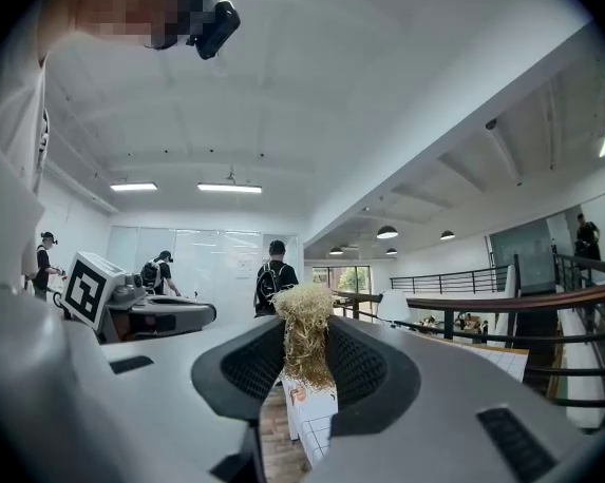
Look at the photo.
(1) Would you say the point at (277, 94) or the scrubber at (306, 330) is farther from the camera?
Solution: point at (277, 94)
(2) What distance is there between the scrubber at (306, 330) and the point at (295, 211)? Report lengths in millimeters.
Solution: 4053
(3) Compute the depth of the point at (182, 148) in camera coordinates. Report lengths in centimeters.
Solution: 264.9
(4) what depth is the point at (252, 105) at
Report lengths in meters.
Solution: 2.014
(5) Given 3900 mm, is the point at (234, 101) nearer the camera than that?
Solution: yes
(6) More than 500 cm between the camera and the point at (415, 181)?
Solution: no
